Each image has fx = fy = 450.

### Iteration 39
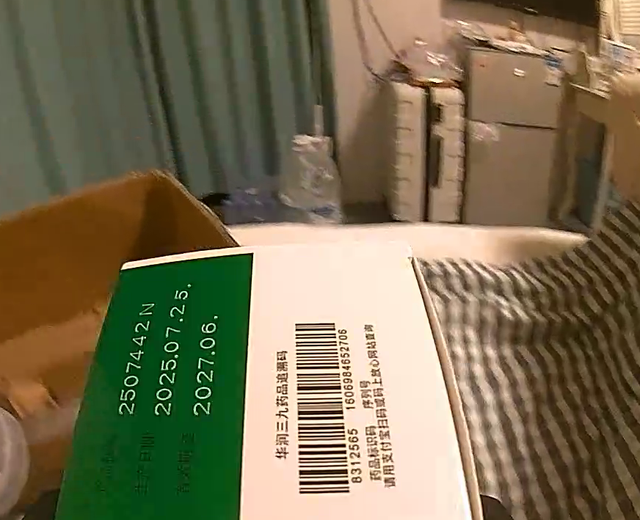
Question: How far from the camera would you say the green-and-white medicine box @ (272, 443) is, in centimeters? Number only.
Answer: 8.2


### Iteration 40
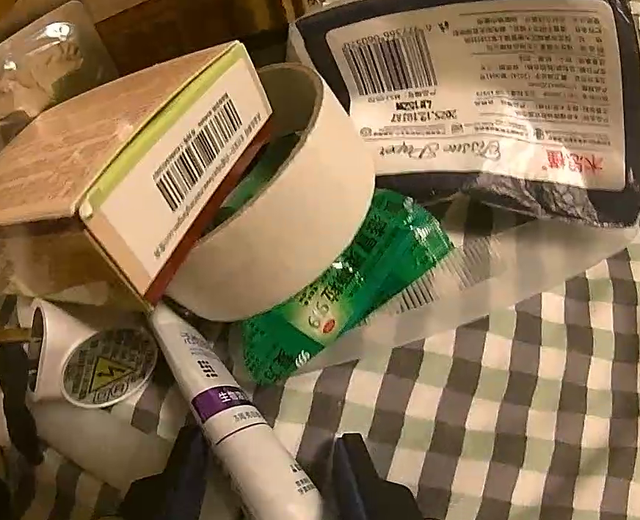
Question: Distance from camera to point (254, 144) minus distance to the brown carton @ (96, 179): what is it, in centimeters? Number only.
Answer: 3.9


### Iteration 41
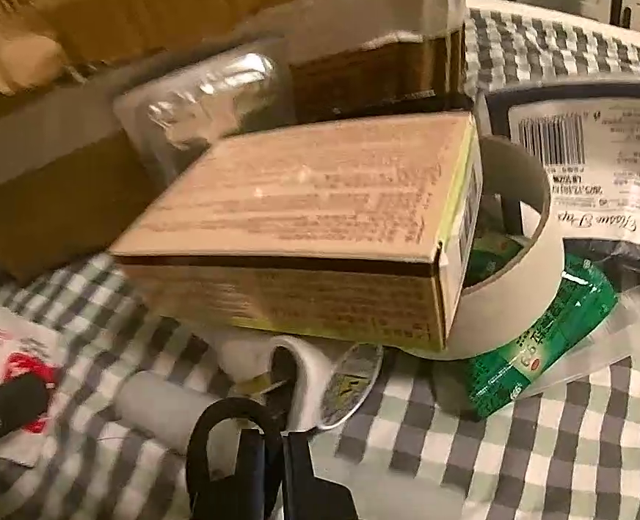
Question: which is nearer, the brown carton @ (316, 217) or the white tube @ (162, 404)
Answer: brown carton

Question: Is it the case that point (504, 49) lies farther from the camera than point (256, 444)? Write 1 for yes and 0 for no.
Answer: 1

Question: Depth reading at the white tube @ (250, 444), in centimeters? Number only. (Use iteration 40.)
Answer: 10.0

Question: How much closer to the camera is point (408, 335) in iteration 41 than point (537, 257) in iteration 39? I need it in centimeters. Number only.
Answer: 44.2

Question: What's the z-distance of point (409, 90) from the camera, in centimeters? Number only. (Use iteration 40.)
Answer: 15.5

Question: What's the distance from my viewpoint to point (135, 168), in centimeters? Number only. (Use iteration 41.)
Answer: 18.4

